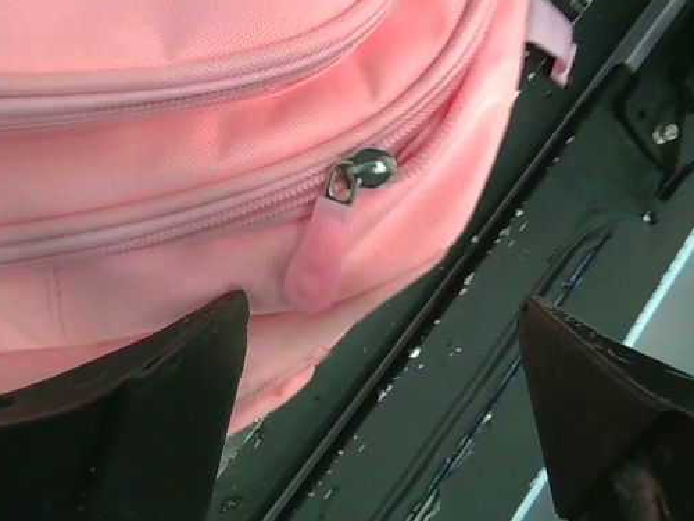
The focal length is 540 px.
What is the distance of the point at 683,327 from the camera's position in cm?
35.7

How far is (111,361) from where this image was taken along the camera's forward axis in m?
0.099

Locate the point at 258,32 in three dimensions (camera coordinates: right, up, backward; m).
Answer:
(-0.019, 0.050, -0.118)

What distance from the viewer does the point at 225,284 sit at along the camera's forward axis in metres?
0.150

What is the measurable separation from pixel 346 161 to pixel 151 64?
48 millimetres

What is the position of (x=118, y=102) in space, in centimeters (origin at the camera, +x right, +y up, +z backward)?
(-4.9, 3.4, -11.8)

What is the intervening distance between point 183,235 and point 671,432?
0.377 feet

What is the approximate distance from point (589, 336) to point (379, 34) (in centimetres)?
8.7

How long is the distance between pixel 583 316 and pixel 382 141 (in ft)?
0.793

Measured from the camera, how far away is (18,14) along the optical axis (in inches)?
4.44

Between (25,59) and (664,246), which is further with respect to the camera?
(664,246)

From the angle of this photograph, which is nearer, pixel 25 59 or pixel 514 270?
pixel 25 59

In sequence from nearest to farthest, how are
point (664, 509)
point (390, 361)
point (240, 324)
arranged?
point (664, 509) → point (240, 324) → point (390, 361)

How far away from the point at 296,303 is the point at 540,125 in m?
0.224

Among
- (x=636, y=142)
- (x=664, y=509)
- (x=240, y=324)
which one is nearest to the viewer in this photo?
(x=664, y=509)

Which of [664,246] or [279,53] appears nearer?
[279,53]

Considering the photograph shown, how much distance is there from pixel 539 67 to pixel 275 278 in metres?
0.233

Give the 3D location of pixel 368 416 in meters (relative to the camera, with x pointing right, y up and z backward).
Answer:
(0.011, -0.081, -0.284)

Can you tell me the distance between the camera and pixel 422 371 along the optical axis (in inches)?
11.52

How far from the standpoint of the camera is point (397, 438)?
29.1 cm

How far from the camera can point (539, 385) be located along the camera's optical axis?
128 millimetres

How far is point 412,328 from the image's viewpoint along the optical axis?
29.3cm

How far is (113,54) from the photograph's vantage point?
0.377 ft
